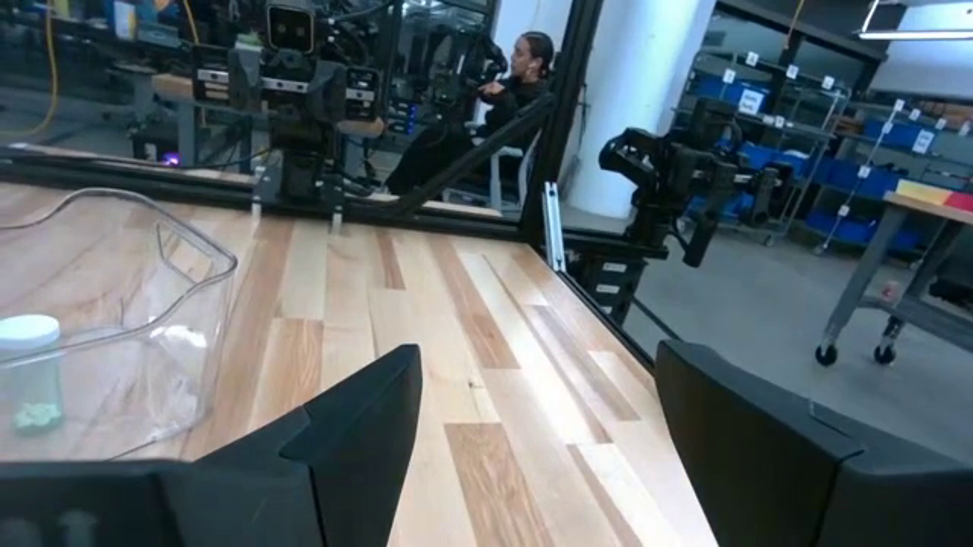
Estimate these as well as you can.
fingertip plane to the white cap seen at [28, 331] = 13.6 cm
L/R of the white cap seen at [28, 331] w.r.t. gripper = left
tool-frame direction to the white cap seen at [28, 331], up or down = down
